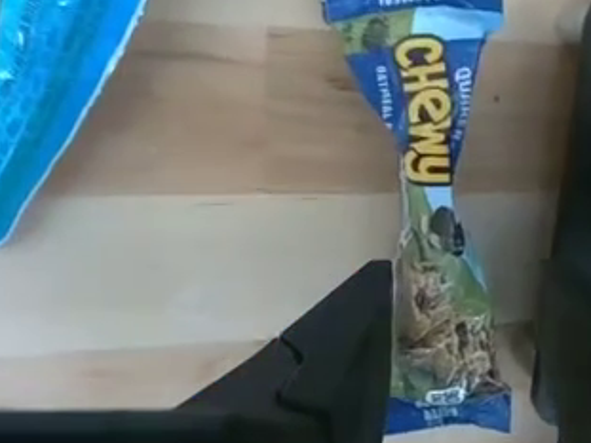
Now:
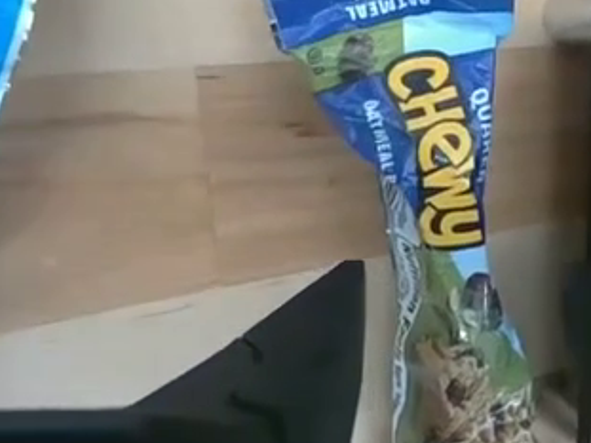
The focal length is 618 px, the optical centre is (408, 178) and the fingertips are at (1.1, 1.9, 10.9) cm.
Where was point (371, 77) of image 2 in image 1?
[384, 49]
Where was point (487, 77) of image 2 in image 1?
[472, 59]
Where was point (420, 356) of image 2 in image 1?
[402, 271]
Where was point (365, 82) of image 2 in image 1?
[379, 52]
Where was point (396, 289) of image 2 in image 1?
[400, 223]
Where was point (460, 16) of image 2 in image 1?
[461, 11]
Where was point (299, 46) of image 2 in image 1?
[338, 20]
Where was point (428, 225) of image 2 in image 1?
[410, 164]
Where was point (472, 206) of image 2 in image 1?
[445, 154]
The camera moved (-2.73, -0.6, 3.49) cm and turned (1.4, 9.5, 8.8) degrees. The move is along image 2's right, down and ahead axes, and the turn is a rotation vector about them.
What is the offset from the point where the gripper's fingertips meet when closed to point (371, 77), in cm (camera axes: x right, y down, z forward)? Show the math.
Same point in image 1: (384, 49)
Lens distortion: small
With the camera's turn undone = (384, 49) rotated by (-1.4, -9.5, -8.8) degrees = (262, 75)
Disparity in x = 262 - 371 = -109 px
Pixels from centre = 262 - 408 = -146 px
Depth = (focal length · move right - pixels from centre · move ahead) / disparity = (618 · (-2.73) - (-146) · 3.49) / (-109) = (-1687.14 - (-509.54)) / (-109) = -1177.6 / (-109) = 10.8 cm
Right of the camera = (x - centre x) · depth / focal length = (371 - 408) · 10.8 / 618 = -0.6 cm
Down from the camera = (y - centre y) · depth / focal length = (77 - 178) · 10.8 / 618 = -1.8 cm
Offset = (right, down, depth) - fingertips = (-0.6, -1.8, 10.8) - (1.1, 1.9, 10.9) = (-1.7, -3.7, -0.1) cm
Would the fingertips close on that exact spot? no
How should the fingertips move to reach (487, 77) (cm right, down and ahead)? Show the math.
Same point in image 1: (472, 59)
Lens distortion: small
With the camera's turn undone = (472, 59) rotated by (-1.4, -9.5, -8.8) degrees = (352, 74)
Disparity in x = 352 - 487 = -135 px
Pixels from centre = 352 - 408 = -56 px
Depth = (focal length · move right - pixels from centre · move ahead) / disparity = (618 · (-2.73) - (-56) · 3.49) / (-135) = (-1687.14 - (-195.44)) / (-135) = -1491.7 / (-135) = 11.0 cm
Right of the camera = (x - centre x) · depth / focal length = (487 - 408) · 11.0 / 618 = 1.4 cm
Down from the camera = (y - centre y) · depth / focal length = (77 - 178) · 11.0 / 618 = -1.8 cm
Offset = (right, down, depth) - fingertips = (1.4, -1.8, 11.0) - (1.1, 1.9, 10.9) = (0.3, -3.7, 0.1) cm
Would the fingertips close on that exact spot? no
